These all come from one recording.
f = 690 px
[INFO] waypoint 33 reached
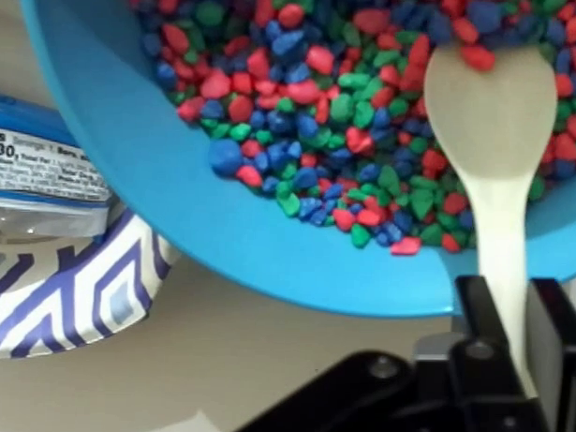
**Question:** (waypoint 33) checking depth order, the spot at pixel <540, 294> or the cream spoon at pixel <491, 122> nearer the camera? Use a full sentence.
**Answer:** Comparing the spot at pixel <540, 294> with the cream spoon at pixel <491, 122>, the nearer to the camera is the spot at pixel <540, 294>.

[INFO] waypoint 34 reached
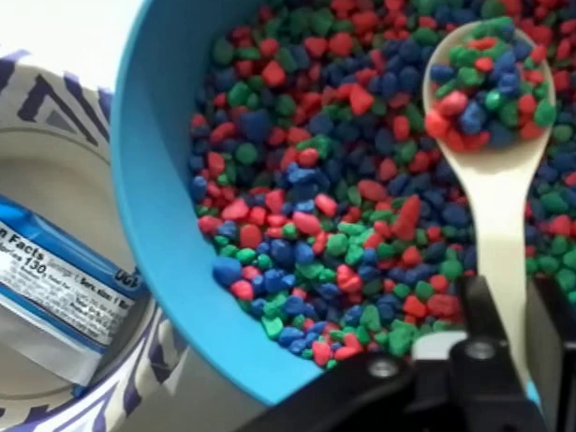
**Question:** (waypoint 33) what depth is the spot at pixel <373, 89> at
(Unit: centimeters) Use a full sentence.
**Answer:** The distance from the camera to the spot at pixel <373, 89> is 19.8 cm.

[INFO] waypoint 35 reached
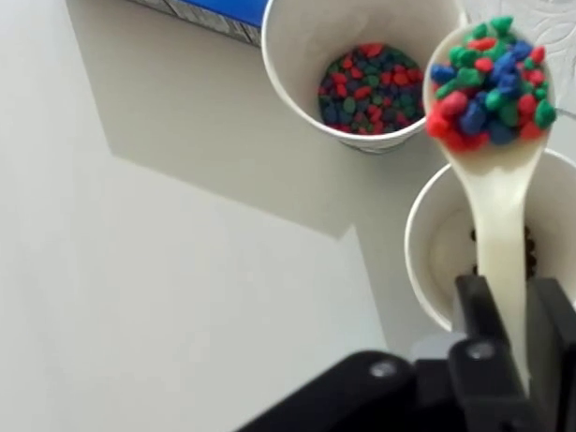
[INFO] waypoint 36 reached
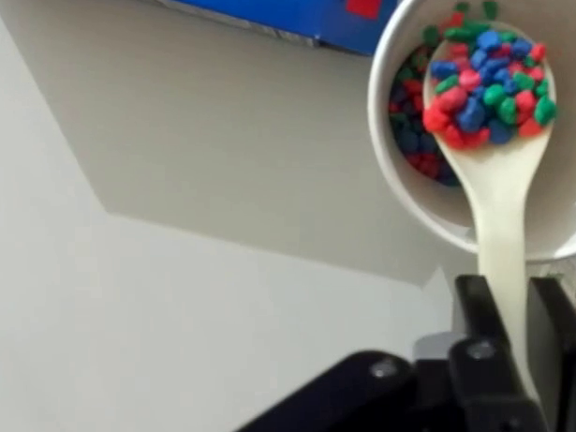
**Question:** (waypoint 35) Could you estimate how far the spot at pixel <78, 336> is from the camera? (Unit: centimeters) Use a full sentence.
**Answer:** The range from the camera to the spot at pixel <78, 336> is 42.2 cm.

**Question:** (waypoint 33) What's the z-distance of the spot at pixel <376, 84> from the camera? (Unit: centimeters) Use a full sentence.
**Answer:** The camera is separated from the spot at pixel <376, 84> by 19.8 cm.

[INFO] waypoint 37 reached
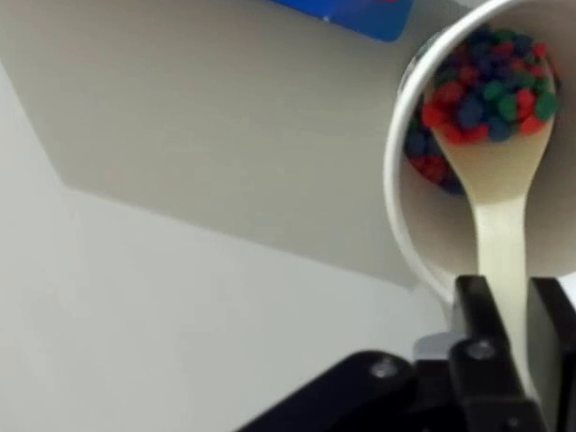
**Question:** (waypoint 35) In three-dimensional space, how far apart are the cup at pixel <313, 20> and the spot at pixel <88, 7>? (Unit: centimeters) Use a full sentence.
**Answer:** The distance of the cup at pixel <313, 20> from the spot at pixel <88, 7> is about 16.4 cm.

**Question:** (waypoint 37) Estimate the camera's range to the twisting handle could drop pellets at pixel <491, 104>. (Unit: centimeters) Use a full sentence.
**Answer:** Relative to the camera, the twisting handle could drop pellets at pixel <491, 104> sits at a depth of 18.9 cm.

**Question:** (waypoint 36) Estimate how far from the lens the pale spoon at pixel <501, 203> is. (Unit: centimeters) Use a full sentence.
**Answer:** The depth of the pale spoon at pixel <501, 203> is 17.2 cm.

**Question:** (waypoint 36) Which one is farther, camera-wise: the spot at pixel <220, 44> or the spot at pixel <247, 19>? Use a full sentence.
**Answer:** For the spot at pixel <220, 44> versus the spot at pixel <247, 19>, the deeper object is the spot at pixel <220, 44>.

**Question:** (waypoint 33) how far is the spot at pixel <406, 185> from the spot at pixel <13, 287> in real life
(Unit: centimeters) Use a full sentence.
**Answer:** Going straight from the spot at pixel <13, 287> to the spot at pixel <406, 185> covers 15.1 cm.

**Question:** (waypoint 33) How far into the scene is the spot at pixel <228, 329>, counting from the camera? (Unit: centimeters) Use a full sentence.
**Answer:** The depth of the spot at pixel <228, 329> is 30.2 cm.

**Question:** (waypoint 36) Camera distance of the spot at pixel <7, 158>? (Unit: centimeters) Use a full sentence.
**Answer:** The picture puts the spot at pixel <7, 158> at a depth of 31.1 cm.

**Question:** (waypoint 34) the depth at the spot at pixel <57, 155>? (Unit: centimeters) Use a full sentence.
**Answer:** The camera's distance to the spot at pixel <57, 155> comes out to 27.7 cm.

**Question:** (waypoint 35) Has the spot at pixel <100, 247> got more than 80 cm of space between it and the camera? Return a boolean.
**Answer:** False

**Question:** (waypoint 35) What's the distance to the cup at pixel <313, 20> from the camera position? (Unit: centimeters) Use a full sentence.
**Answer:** The cup at pixel <313, 20> sits 34.2 cm from the camera.

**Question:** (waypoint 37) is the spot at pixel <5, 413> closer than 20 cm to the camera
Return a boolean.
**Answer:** False

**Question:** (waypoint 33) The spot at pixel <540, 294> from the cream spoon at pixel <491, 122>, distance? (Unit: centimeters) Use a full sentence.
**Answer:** From the spot at pixel <540, 294> to the cream spoon at pixel <491, 122> it is 5.7 cm.

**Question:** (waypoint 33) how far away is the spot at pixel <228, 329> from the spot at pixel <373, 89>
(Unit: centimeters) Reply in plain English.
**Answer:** Straight-line distance, the spot at pixel <373, 89> to the spot at pixel <228, 329>: 14.4 cm.

